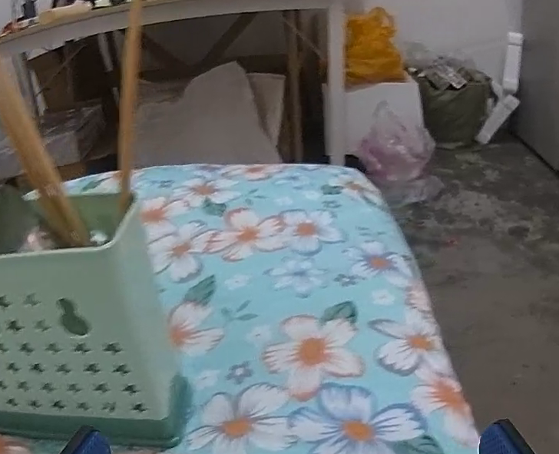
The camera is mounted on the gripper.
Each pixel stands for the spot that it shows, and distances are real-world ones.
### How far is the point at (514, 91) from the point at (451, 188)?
28in

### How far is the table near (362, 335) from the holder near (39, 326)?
8in

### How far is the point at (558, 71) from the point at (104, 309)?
77in

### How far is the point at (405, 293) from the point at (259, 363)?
5in

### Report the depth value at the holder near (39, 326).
9in

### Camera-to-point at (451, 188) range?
64in

